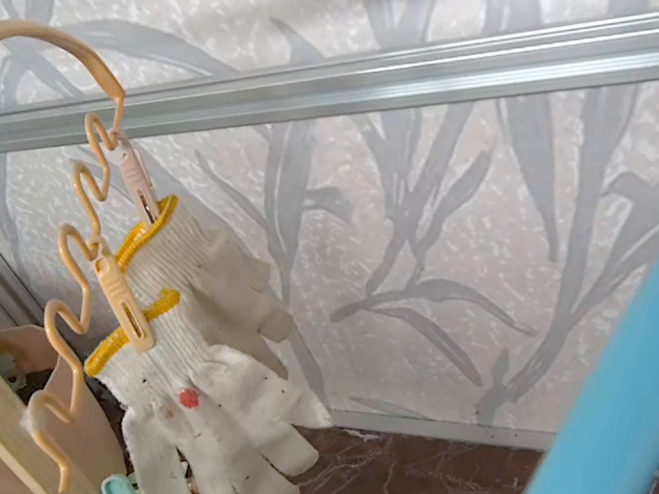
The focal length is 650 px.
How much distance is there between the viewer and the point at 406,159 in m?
0.541

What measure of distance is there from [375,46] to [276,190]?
0.173 m

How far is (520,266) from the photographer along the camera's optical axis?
56.0 centimetres

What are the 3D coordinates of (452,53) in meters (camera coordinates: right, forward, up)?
(0.083, 0.438, 0.118)

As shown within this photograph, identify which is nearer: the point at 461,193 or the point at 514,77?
the point at 514,77

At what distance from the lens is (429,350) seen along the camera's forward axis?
26.25 inches

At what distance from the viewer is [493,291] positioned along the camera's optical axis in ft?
1.927

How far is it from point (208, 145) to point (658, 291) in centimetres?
56.6

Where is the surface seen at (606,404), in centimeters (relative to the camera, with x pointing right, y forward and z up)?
(3.2, 7.1, -1.7)

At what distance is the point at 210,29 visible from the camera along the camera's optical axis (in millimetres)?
537

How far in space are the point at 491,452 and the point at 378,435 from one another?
131mm

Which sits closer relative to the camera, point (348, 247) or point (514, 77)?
point (514, 77)

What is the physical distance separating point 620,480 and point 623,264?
49.6 centimetres

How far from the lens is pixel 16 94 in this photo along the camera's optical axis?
66.3 centimetres

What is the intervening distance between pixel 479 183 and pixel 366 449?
0.324m

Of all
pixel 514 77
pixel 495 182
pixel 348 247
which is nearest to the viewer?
pixel 514 77

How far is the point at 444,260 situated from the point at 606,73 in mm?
232

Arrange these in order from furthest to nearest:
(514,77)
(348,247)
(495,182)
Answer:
1. (348,247)
2. (495,182)
3. (514,77)

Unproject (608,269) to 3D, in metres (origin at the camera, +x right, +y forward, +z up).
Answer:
(0.233, 0.526, -0.018)

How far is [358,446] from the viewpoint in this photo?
0.713 m

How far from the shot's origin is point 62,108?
0.619 metres

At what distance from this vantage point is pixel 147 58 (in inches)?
22.79
